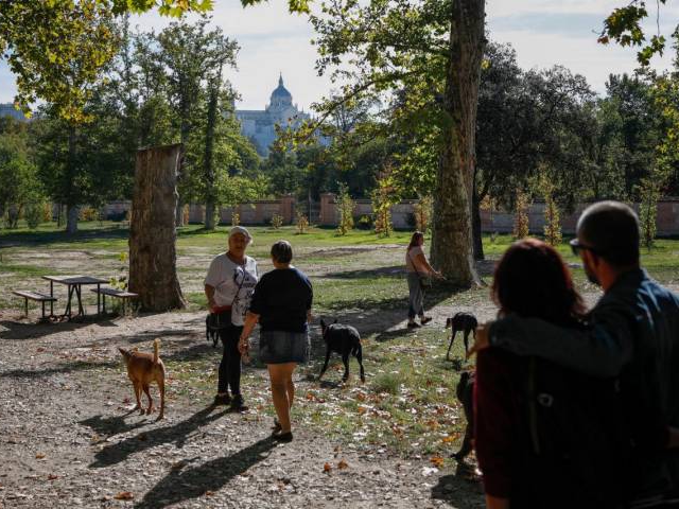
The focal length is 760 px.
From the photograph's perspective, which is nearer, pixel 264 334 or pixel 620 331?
pixel 620 331

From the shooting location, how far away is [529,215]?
51077 millimetres

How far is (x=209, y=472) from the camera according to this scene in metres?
6.28

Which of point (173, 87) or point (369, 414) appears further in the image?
point (173, 87)

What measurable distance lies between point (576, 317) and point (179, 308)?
47.7 feet

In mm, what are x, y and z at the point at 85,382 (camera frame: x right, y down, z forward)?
(-3220, 1620, 9645)

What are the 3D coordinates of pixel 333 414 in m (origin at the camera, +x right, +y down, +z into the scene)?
(-0.06, 1.73, 8.25)

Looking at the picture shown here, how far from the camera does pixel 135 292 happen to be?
640 inches

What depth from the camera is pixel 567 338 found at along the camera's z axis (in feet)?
8.00

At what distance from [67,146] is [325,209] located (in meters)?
21.9

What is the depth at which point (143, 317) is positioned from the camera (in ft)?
51.5

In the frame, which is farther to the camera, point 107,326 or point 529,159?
point 529,159

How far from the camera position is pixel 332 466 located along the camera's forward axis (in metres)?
6.50

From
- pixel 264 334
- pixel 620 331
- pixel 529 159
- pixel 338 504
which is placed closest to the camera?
pixel 620 331

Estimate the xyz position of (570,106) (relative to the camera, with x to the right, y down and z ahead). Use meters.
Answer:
(9.07, -5.82, 30.08)

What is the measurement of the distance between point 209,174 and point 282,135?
3632 cm

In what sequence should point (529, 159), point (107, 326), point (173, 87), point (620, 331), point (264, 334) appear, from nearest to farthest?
point (620, 331) < point (264, 334) < point (107, 326) < point (529, 159) < point (173, 87)

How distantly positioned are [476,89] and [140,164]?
9.32 m

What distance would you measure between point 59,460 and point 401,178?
17.7m

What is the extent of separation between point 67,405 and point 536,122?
24.2 m

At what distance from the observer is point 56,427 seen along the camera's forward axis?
7.55 m

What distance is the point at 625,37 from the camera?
9.31 m

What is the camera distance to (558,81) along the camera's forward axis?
30.1 m
